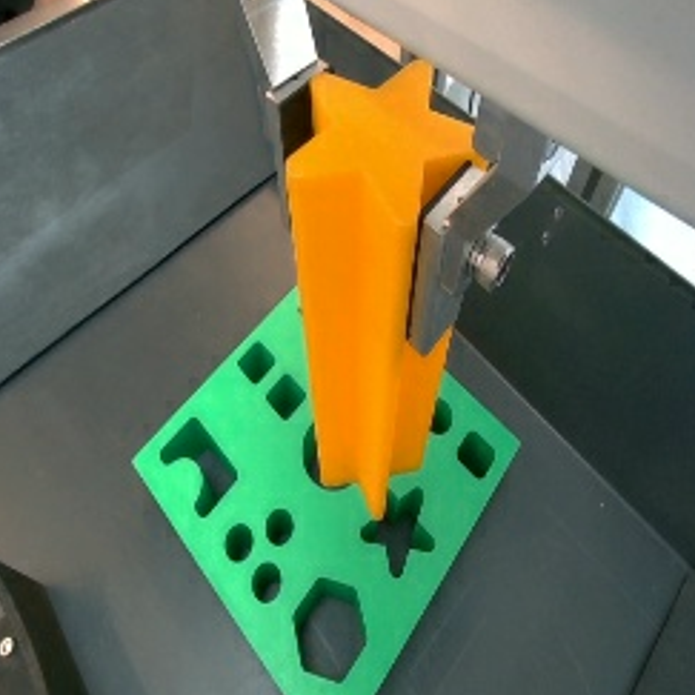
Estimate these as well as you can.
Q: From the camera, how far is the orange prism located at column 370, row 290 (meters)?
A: The range from the camera to the orange prism located at column 370, row 290 is 0.133 m.
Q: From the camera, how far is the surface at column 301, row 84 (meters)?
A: The range from the camera to the surface at column 301, row 84 is 0.131 m.
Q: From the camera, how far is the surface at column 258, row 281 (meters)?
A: The range from the camera to the surface at column 258, row 281 is 0.508 m.
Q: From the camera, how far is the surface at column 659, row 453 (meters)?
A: The range from the camera to the surface at column 659, row 453 is 0.362 m.
